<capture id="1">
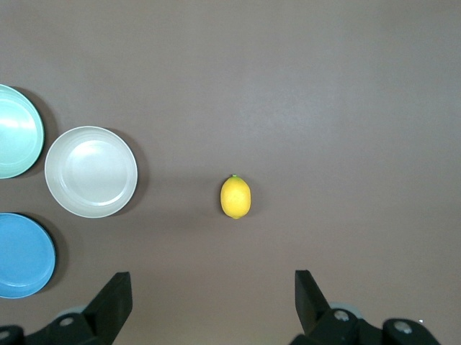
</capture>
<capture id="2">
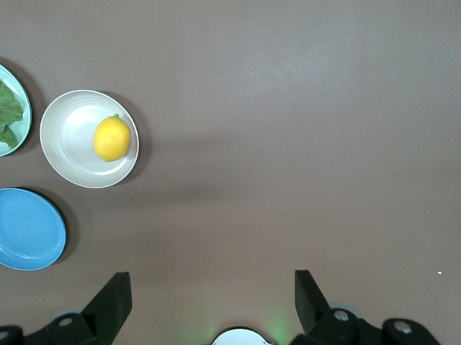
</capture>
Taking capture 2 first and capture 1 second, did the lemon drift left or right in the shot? right
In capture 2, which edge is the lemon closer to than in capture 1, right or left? left
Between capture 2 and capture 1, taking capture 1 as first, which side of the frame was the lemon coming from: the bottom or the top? the bottom
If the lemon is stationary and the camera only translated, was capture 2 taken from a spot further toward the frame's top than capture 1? no
